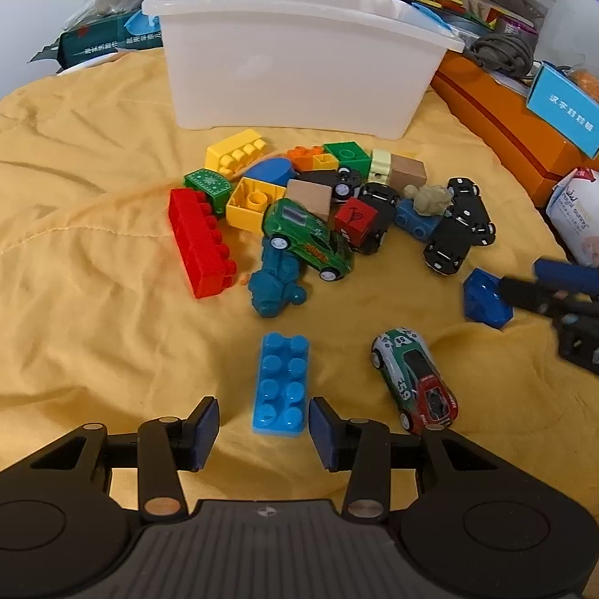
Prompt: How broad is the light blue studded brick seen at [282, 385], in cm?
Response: 2.3 centimeters

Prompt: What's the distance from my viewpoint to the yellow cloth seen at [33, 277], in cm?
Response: 19.4 centimeters

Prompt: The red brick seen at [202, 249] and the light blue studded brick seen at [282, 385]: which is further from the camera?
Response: The red brick

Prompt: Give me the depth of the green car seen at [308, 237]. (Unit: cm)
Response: 18.9 centimeters

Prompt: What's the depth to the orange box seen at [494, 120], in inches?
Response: 11.5 inches

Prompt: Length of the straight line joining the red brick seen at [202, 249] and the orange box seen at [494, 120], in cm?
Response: 39.8 centimeters

